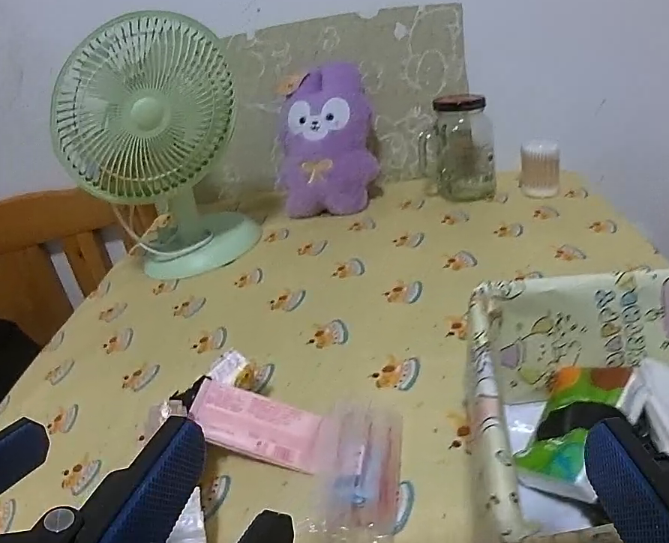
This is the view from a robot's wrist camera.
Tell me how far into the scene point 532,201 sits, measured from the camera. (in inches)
about 22.7in

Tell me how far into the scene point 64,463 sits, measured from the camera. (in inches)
about 11.9in

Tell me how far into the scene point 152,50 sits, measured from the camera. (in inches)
about 16.5in

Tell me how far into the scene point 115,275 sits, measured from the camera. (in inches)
about 23.9in

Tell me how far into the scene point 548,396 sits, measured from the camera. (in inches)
about 9.9in

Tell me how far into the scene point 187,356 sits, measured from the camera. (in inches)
about 16.0in

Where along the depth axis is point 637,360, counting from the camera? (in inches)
about 9.1in

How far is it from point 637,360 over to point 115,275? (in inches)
about 24.6in

